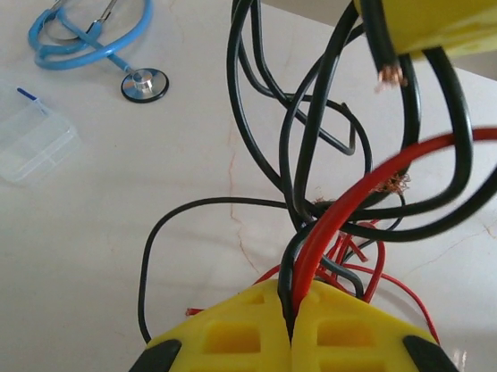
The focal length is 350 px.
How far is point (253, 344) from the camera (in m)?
0.07
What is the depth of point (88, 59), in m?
0.33
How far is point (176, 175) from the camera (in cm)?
29.7
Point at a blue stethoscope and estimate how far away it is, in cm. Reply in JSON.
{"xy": [144, 86], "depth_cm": 34.0}
